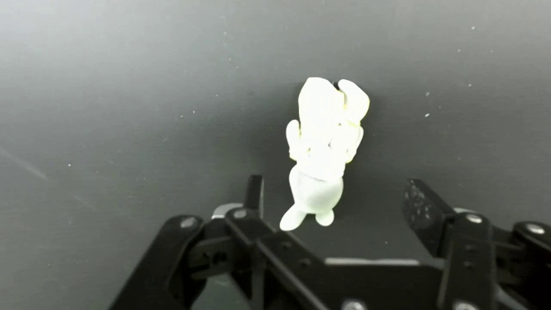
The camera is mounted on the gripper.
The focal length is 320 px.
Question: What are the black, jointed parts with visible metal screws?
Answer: They are the fingers of a gripper.

Question: What's the depth of the surface at (51, 165) in this frame (millimetres)? Tell me briefly.
Answer: The depth is 226mm.

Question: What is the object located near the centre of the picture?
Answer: It is a small toy figure that resembles a bunny.

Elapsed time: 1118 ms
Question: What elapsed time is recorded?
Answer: The recorded elapsed time is 1118 ms.

Question: Please report the distance between the lens and the surface at (285, 120). I need it in millimetres. Tell me briefly.
Answer: Approximately 206mm.

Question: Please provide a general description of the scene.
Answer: A pale toy figure lies on a plain dark surface marked with a few light specks. Black mechanical gripper parts extend into view from the bottom of the picture.

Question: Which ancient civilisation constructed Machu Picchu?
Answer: Machu Picchu was constructed by the Inca civilisation.

